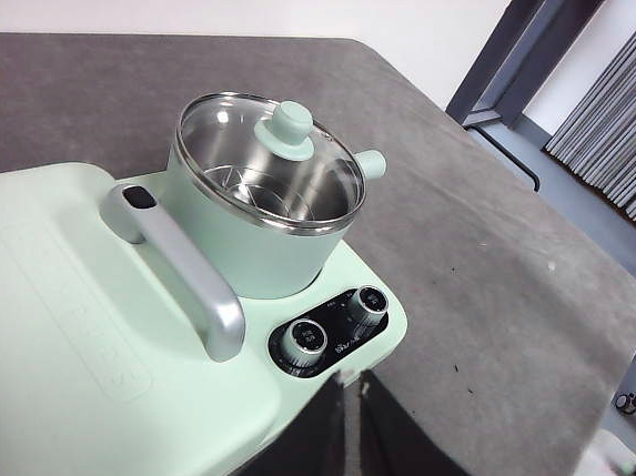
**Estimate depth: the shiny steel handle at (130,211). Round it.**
33 centimeters

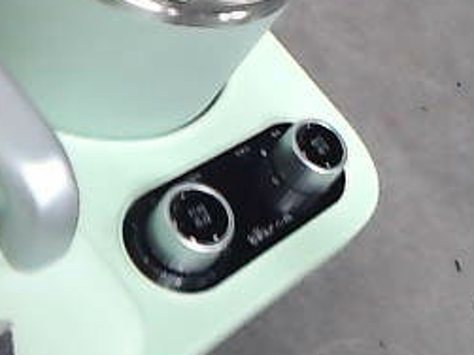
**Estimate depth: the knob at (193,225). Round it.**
35 centimeters

